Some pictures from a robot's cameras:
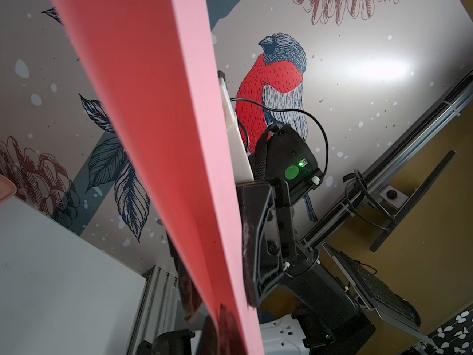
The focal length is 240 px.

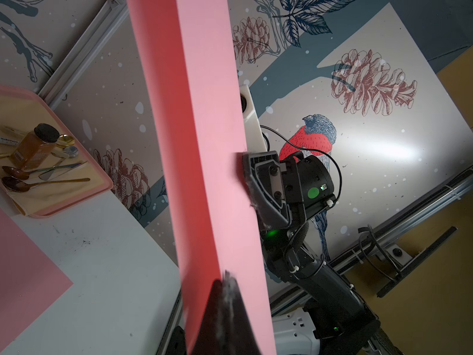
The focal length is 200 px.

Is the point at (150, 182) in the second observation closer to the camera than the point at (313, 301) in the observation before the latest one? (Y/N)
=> N
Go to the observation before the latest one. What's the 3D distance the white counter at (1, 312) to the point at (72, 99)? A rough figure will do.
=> 41 centimetres
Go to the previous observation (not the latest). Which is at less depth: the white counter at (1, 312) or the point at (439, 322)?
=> the white counter at (1, 312)
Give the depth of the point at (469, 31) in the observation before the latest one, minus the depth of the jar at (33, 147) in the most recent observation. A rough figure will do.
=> 19 centimetres
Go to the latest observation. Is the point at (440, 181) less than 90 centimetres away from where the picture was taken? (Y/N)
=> Y
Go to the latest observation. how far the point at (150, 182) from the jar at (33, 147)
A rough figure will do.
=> 32 centimetres
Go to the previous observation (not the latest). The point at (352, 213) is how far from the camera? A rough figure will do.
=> 67 centimetres
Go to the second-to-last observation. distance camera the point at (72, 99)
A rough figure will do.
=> 53 centimetres
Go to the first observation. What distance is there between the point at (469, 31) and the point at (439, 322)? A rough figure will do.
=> 95 centimetres
